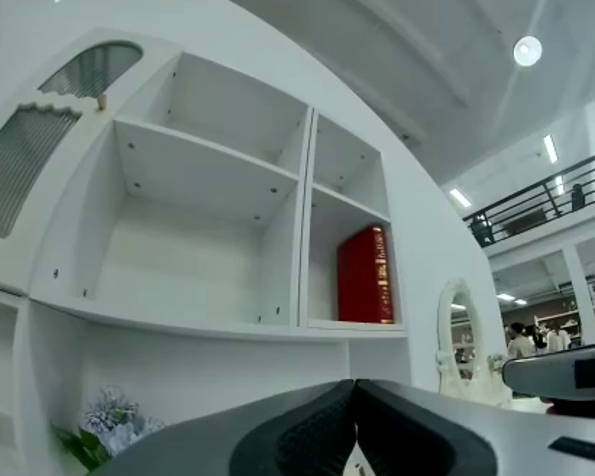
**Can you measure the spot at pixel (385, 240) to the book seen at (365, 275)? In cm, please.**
About 11.5 centimetres

